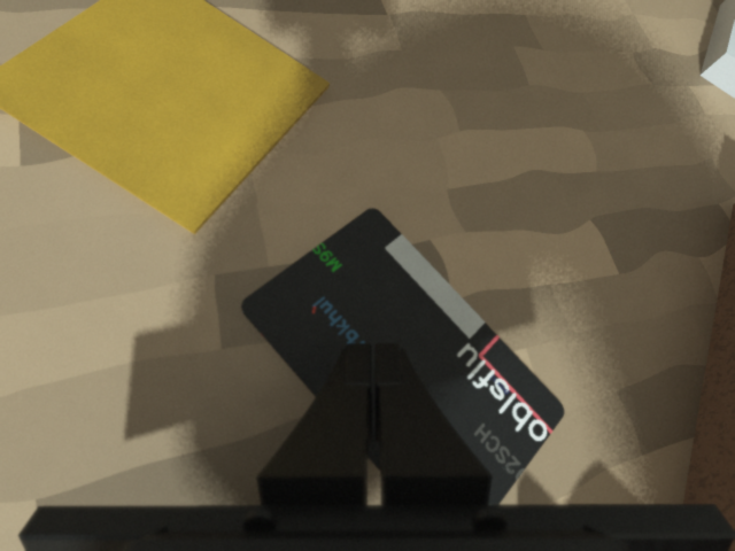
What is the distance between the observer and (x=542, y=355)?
0.495 ft

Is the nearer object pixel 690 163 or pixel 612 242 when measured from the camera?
pixel 612 242

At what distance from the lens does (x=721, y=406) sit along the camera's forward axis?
150 millimetres

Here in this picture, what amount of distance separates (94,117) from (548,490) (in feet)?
0.54

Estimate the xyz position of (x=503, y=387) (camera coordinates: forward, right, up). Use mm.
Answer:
(142, 40, -33)

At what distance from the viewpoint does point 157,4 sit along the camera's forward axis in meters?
0.16

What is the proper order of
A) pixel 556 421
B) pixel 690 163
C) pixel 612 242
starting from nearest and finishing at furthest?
pixel 556 421, pixel 612 242, pixel 690 163

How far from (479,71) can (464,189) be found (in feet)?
0.19

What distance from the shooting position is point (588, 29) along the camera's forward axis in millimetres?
225

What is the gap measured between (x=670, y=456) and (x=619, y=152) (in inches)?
4.60

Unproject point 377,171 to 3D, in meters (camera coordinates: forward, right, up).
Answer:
(0.161, 0.003, 0.035)

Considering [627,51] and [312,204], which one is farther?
[627,51]

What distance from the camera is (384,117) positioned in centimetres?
17.1

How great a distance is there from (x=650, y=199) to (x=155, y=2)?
0.19 m

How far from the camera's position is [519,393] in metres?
0.14

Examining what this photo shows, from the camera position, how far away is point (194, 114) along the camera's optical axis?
0.15 meters

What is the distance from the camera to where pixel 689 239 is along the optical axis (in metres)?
0.19
